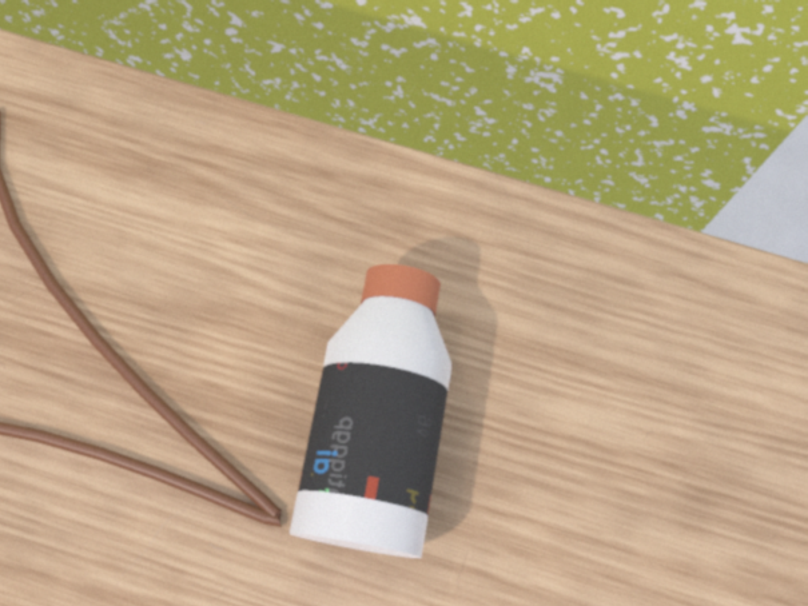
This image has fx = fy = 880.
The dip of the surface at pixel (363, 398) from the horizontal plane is 13°.
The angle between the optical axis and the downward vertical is 19°.
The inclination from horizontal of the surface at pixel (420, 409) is 38°.
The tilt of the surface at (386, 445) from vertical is 78°.
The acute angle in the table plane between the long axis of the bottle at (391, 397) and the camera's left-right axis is 80°.
